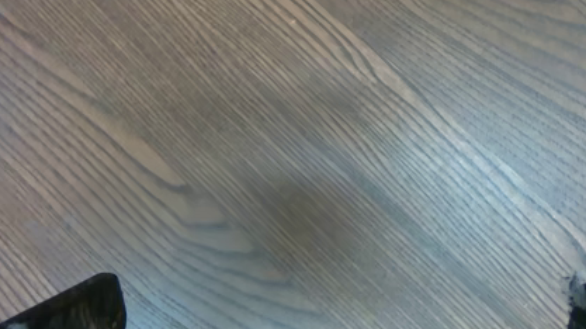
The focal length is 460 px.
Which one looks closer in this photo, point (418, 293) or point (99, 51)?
point (418, 293)

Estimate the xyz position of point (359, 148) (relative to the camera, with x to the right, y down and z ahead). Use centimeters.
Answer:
(4.8, -1.2, 32.5)

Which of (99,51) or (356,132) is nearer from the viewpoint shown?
(356,132)

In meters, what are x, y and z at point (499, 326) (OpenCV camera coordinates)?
(0.144, 0.113, 0.306)

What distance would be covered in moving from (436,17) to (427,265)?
17.8 centimetres

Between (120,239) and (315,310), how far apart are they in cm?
15.1

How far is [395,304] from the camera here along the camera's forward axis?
1.046 feet

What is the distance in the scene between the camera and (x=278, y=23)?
337mm

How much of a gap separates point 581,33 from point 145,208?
341 mm

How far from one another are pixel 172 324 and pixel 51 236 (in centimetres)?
11.0

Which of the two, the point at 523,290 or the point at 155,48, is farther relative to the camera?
the point at 155,48

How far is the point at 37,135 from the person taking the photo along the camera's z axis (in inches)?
14.40

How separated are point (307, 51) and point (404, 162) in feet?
0.352

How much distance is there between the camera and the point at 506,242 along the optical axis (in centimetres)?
30.7

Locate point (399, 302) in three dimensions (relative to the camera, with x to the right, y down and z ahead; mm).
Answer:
(76, 97, 318)

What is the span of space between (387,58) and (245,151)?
0.123 meters

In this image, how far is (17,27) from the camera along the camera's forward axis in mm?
371

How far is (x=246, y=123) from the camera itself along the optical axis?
1.114ft

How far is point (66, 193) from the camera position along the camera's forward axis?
361mm

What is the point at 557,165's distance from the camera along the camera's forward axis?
30.2 cm

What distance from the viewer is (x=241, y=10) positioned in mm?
342
